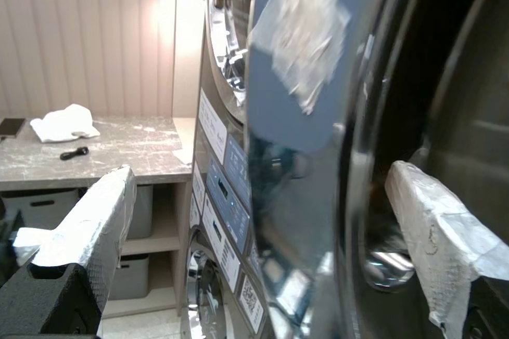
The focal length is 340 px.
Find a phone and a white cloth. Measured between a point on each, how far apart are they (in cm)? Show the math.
Phone: pixel (7, 128), depth ≈ 129.4 cm
White cloth: pixel (64, 124), depth ≈ 126.5 cm
Difference in the image plane ≈ 23.6 cm
Depth difference = 129.4 − 126.5 = 2.9 cm
Distance = √(difference in the image plane² + depth difference²) = √(23.6² + 2.9²) = 23.8 cm
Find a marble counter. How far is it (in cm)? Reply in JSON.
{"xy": [117, 154], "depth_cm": 126.0}
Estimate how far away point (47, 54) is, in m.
1.307
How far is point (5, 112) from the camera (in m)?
1.366
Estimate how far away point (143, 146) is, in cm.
132.7
